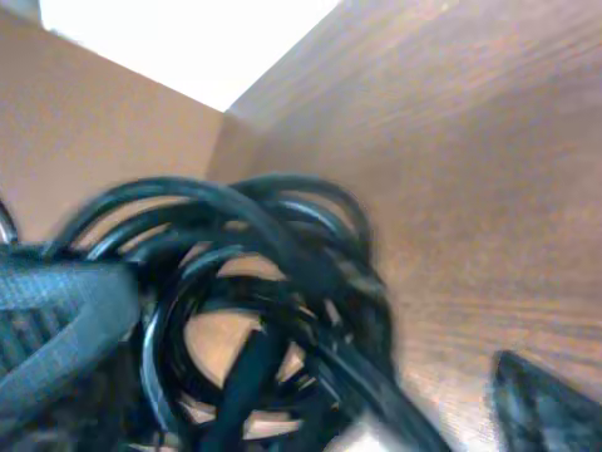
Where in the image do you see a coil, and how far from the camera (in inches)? (246, 291), 5 in
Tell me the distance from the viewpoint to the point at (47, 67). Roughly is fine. about 31 in
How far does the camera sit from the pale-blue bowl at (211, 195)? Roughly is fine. I'd need a view that shows the pale-blue bowl, and this one doesn't.
